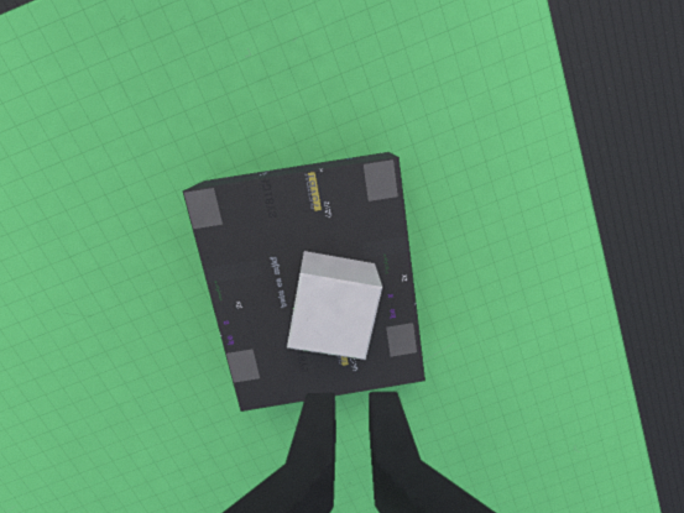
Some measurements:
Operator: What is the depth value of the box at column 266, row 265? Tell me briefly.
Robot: 22.0 cm or so.
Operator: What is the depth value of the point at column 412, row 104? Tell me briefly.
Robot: 23.9 cm or so.
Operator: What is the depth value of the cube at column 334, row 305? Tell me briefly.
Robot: 19.0 cm or so.
